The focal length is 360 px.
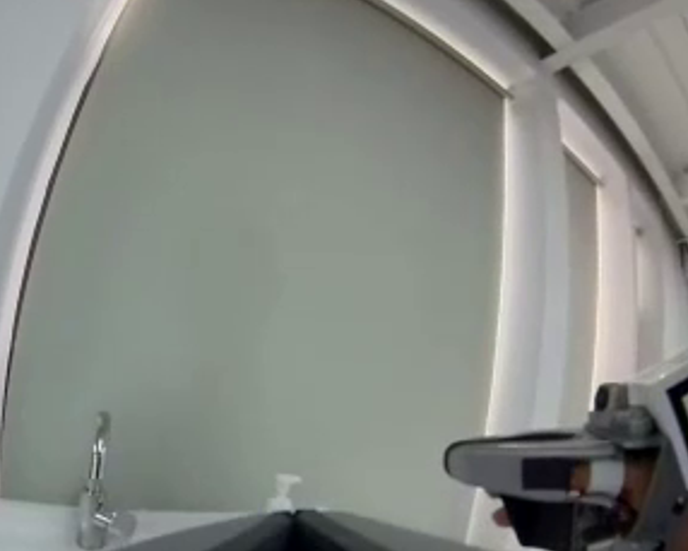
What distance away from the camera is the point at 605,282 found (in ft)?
6.378

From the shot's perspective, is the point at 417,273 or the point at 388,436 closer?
the point at 388,436

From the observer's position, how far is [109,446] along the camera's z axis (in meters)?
0.610

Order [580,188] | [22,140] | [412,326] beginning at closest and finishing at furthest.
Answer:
[22,140], [412,326], [580,188]

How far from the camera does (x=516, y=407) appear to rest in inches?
48.60

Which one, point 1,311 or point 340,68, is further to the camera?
point 340,68

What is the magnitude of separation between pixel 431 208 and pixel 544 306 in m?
0.549

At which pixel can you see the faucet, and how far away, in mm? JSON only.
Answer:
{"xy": [97, 487], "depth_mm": 429}

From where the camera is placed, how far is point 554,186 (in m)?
1.470

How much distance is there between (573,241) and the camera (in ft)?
5.856

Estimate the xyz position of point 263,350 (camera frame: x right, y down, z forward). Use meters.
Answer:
(-0.193, 0.178, 0.844)

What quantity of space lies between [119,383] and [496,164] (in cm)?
157.6

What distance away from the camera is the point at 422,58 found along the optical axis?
138.1 centimetres

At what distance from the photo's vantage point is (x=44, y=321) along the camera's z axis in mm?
591

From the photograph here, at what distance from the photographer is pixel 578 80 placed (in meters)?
1.734

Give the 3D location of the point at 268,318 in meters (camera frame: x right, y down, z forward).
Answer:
(-0.183, 0.104, 0.865)

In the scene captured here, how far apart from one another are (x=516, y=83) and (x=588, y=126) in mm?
509

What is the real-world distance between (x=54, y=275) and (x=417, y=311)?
0.985m
